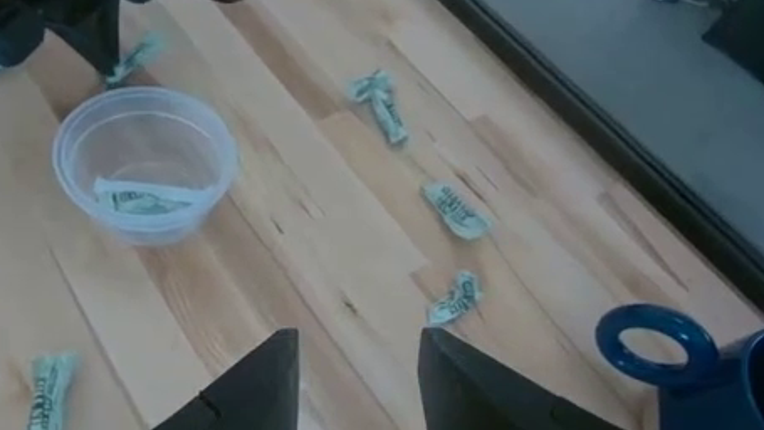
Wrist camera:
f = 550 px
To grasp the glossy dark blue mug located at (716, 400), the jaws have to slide right.
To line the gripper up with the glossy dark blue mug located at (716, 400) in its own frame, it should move 8.7 in to the right and 5.2 in down.
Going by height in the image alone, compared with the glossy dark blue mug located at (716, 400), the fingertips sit higher.
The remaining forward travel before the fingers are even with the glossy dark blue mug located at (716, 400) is 6.5 in.
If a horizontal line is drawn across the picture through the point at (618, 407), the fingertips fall above it.
